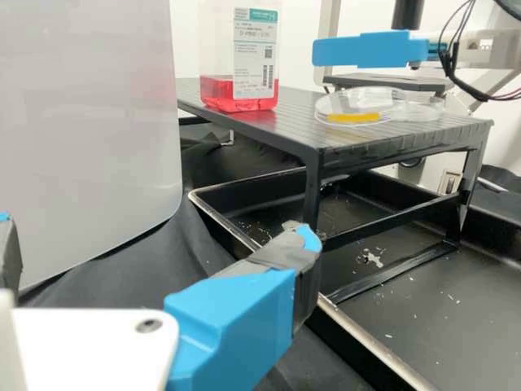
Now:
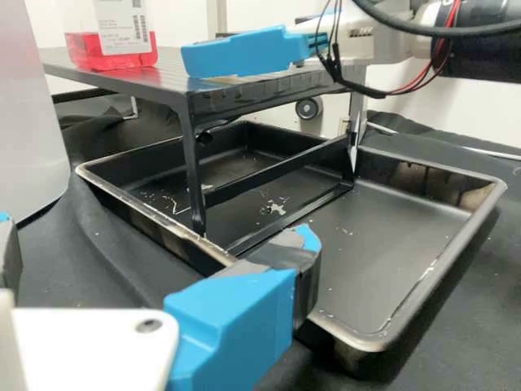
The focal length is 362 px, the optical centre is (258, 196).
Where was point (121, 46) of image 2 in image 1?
[249, 92]
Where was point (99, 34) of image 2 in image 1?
[233, 81]
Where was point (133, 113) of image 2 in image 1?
[230, 140]
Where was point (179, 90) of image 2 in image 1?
[311, 144]
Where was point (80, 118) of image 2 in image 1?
[187, 142]
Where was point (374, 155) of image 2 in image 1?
[487, 217]
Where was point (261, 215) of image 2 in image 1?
[358, 264]
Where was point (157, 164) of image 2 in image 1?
[255, 196]
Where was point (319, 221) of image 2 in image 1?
[420, 281]
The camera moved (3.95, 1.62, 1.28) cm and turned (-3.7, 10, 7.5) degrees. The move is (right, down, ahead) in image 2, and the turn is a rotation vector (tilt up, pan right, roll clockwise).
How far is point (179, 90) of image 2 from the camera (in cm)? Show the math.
In image 1: (311, 144)
Lens distortion: small
Corrected for the turn = (311, 144) rotated by (3.7, -10, -7.5) degrees = (239, 118)
Disparity in x = 239 - 179 = 60 px
Pixels from centre = 239 - 258 = -19 px
Depth = (focal length × move right - pixels from centre × move ahead) / disparity = (362 × 3.95 - (-19) × 1.28) / 60 = (1429.9 - (-24.32)) / 60 = 1454.22 / 60 = 24.2 cm
